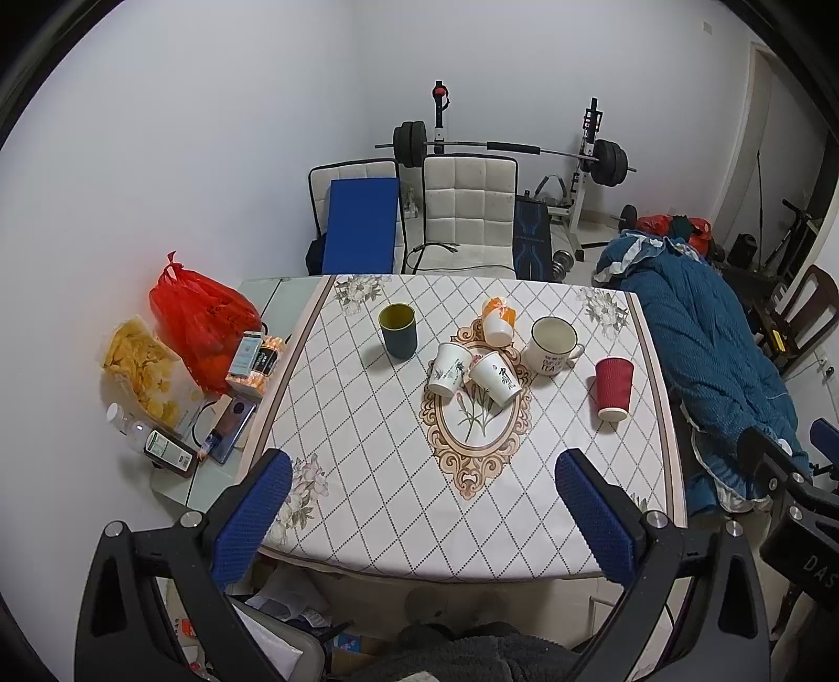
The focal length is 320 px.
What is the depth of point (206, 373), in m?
0.61
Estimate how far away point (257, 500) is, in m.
0.09
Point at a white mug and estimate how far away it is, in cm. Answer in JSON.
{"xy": [551, 347], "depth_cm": 57.2}
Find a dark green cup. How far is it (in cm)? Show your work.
Position in the image: (397, 320)
Edge pixels: (396, 304), (400, 359)
Apparent span = √((400 − 396)² + (359 − 304)²) = 55 px
Physical span ≈ 11.3 cm
Distance = focal length × physical span ÷ apparent span = 320 × 11.3 ÷ 55 = 65.7 cm
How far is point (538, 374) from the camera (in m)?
0.64
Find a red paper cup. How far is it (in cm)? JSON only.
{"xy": [613, 372], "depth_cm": 54.3}
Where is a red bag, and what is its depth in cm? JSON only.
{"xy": [205, 318], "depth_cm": 59.6}
